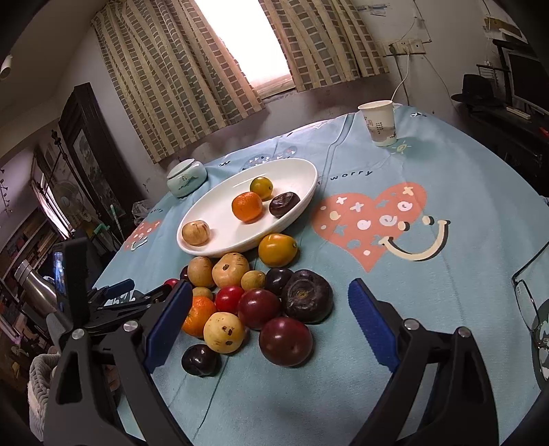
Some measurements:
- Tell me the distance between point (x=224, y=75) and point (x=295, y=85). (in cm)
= 37
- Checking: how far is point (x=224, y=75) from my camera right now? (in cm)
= 86
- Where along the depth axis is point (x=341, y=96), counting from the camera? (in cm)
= 92
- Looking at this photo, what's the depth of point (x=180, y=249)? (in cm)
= 36
